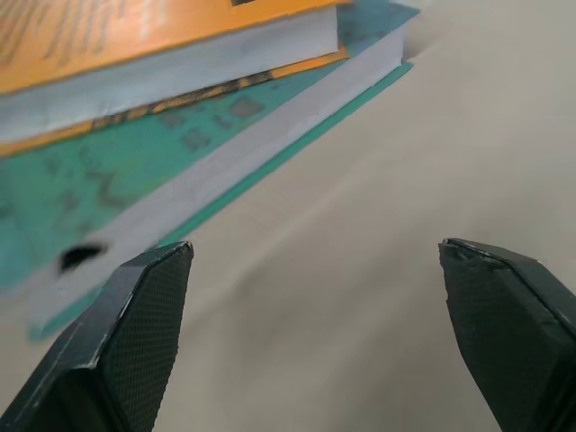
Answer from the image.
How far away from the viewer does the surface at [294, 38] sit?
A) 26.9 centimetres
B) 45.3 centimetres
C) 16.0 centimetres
C)
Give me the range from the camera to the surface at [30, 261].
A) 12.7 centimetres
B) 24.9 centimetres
A)
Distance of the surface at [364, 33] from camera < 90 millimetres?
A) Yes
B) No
B)
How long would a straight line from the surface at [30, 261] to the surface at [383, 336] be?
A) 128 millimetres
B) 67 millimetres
A)
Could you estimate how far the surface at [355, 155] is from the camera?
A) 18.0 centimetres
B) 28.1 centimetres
A)
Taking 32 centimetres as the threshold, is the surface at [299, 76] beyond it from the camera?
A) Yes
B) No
B)
